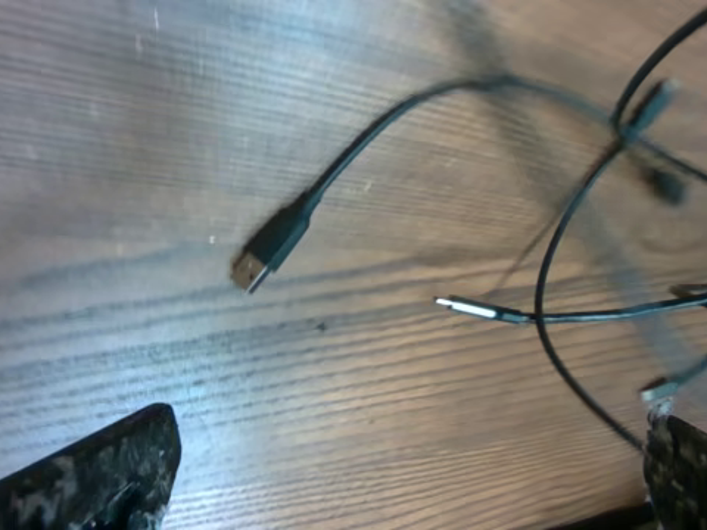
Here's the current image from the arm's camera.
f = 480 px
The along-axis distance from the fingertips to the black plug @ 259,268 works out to 11.2 centimetres.
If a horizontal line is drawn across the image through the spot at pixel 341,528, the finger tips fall above it.
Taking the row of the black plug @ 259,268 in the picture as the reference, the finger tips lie below it.
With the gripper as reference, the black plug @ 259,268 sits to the left.
